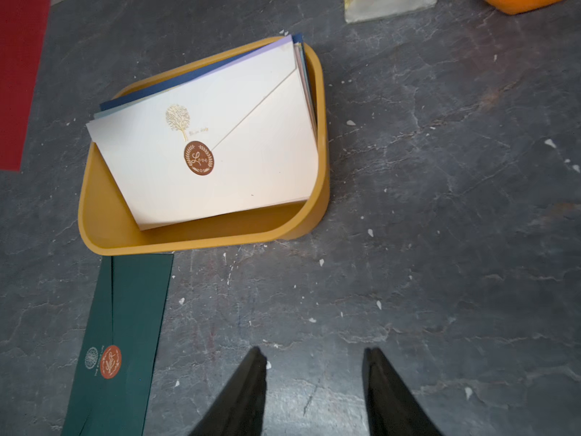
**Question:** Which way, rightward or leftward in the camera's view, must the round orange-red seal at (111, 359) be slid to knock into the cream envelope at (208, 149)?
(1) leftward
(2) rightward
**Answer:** (2)

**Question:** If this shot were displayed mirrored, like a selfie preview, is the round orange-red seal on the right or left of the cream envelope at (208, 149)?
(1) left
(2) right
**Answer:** (2)

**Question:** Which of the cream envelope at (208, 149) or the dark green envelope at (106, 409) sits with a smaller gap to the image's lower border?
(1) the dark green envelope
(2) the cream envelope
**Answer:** (1)

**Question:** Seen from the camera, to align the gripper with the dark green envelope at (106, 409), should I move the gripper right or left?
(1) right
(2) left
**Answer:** (2)

